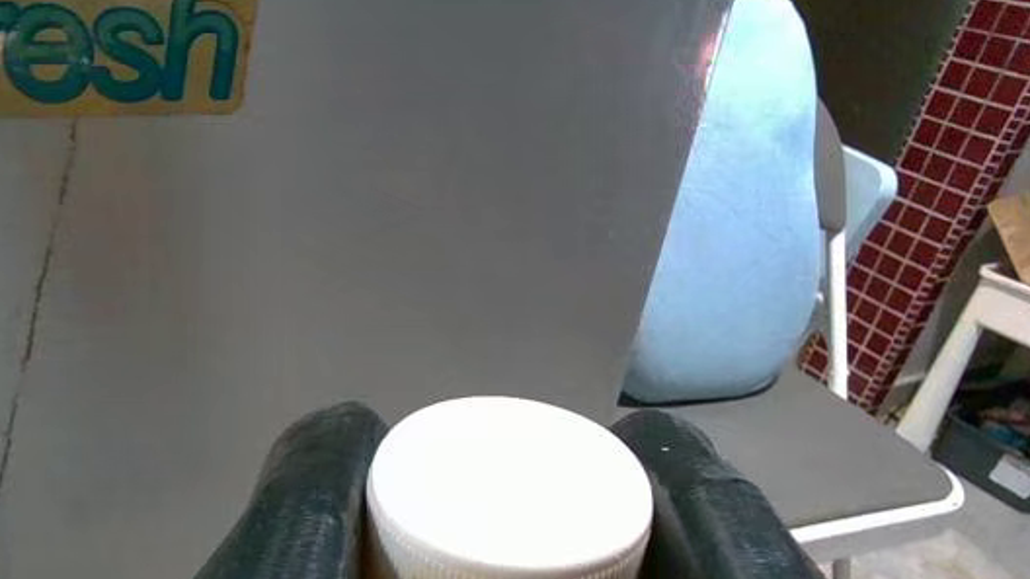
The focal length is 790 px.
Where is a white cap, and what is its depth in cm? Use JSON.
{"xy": [510, 505], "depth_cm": 7.4}
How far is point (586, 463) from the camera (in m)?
0.081
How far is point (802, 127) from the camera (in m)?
0.876
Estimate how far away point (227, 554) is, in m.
0.067
